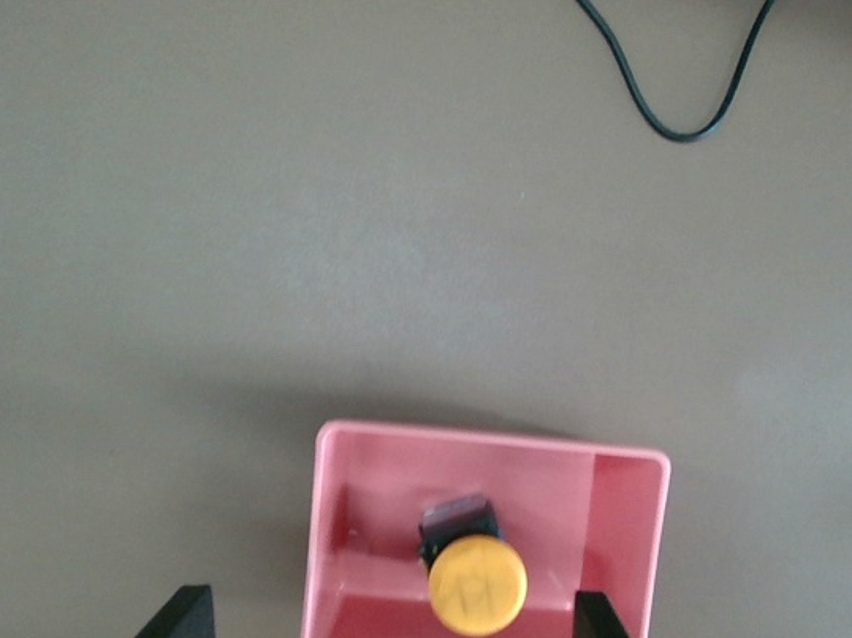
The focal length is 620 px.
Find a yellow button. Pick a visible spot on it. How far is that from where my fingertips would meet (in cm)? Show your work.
Where the fingertips would meet: pixel (399, 605), depth: about 16.4 cm
Yellow button: pixel (479, 577), depth: about 23.7 cm
Forward = object depth - fingertip depth = 23.7 - 16.4 = 7.3 cm
Right of the fingertips: about 2.6 cm
Down from the fingertips: about 1.6 cm
Total distance = sqrt(forward^2 + right^2 + down^2) = sqrt(7.3^2 + 2.6^2 + 1.6^2) = 7.9 cm
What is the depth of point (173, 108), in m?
0.294
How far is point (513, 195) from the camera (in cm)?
30.7
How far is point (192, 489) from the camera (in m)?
0.307
